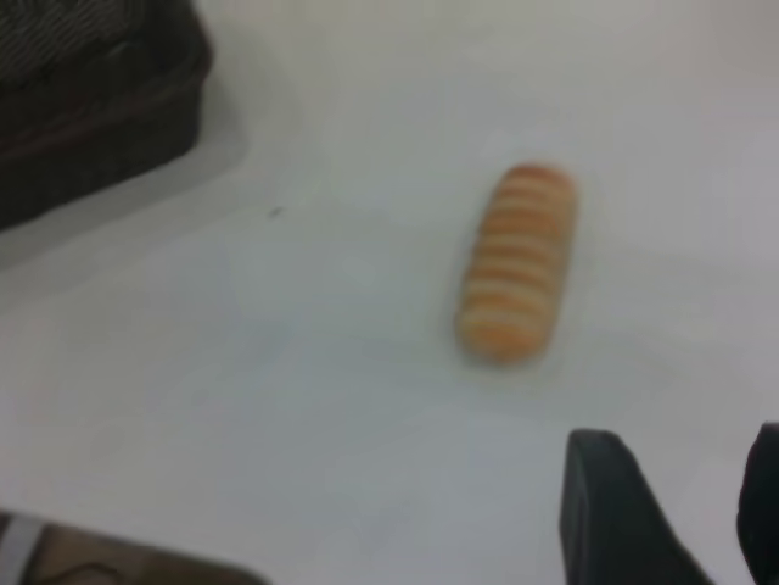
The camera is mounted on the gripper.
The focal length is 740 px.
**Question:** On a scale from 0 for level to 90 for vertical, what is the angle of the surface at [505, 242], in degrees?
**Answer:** 12

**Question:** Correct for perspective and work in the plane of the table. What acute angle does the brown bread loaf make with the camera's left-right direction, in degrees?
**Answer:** 74

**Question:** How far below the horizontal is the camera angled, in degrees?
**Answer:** 60

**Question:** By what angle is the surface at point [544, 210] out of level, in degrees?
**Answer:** 13

